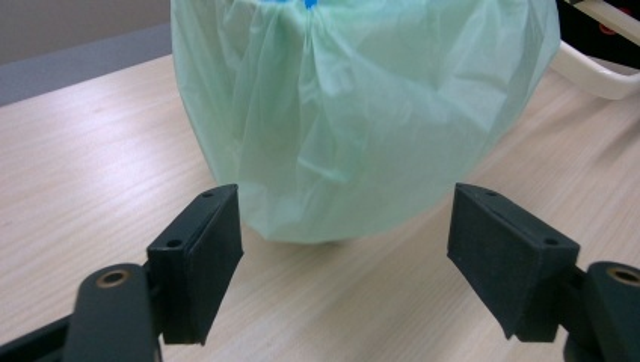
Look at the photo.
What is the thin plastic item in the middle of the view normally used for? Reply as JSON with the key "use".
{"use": "holding rubbish, often as a bin liner"}
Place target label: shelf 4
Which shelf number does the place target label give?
Shelf 4
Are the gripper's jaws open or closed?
They are open.
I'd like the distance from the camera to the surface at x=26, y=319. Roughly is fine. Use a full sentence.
From the lens, the surface at x=26, y=319 is about 7in away.
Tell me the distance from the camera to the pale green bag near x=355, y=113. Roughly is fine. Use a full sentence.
Relative to the camera, the pale green bag near x=355, y=113 sits at a depth of 4in.
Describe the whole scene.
A pale green plastic bag hangs down over a light wood-grain surface, with a bit of bright blue at the top edge of the view. Two dark jaws reach in from the lower left and lower right. Part of a white and black object shows in the upper right corner, and a grey area is in the upper left.
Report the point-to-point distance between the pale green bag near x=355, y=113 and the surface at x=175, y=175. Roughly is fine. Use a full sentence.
Measured in 3D, the distance from the pale green bag near x=355, y=113 to the surface at x=175, y=175 is 8in.
